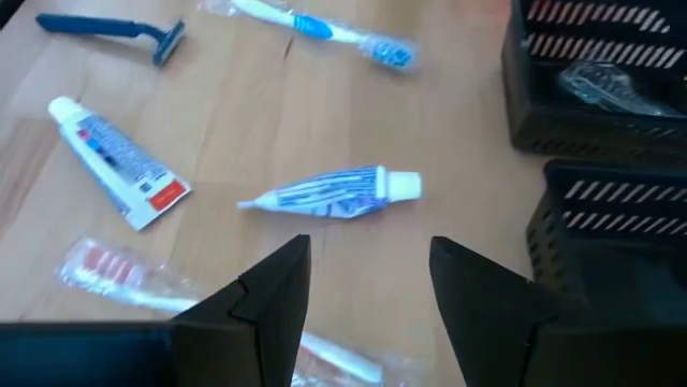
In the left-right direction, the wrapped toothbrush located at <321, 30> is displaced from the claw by 1 in left.
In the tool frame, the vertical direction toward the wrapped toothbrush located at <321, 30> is up.
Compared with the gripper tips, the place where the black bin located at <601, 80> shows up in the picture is higher.
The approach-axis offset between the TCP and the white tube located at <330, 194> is 3 in.
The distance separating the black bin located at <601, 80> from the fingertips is 10 in.
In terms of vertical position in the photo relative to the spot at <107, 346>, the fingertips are further up.
